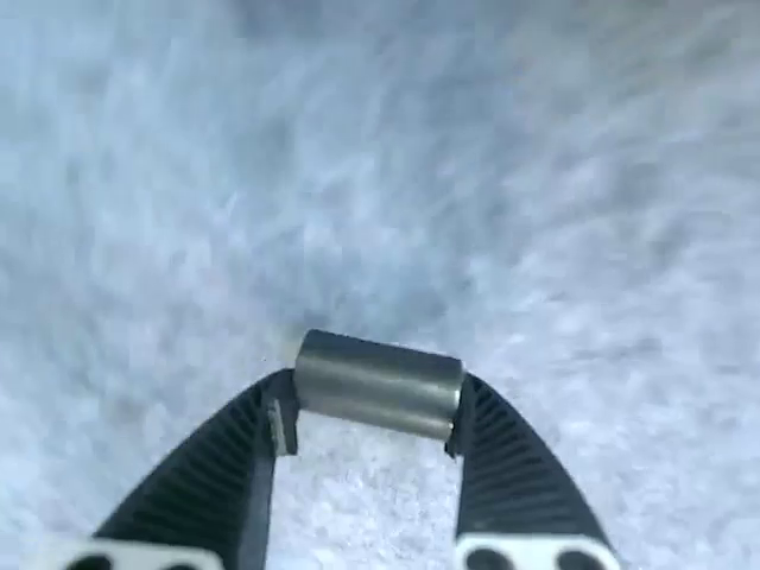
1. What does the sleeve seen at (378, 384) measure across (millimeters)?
18
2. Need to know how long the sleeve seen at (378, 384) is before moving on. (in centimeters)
3.6
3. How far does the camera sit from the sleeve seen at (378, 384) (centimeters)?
11.4
